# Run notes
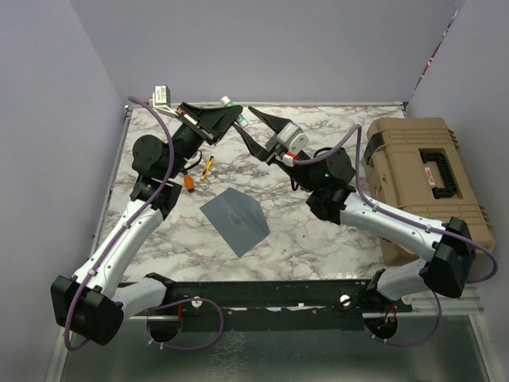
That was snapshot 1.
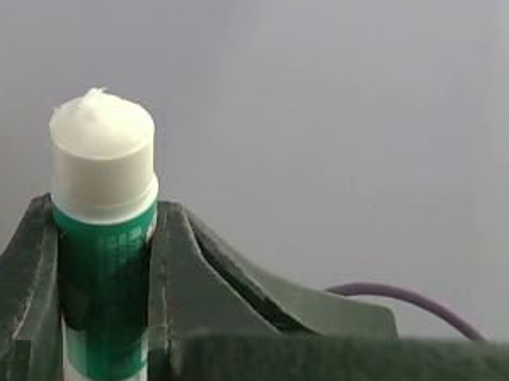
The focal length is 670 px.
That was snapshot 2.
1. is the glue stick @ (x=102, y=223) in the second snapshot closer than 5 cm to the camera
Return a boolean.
False
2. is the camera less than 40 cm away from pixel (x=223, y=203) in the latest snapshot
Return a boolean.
False
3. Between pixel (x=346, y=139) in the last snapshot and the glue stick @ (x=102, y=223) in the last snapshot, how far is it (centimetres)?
72.0 cm
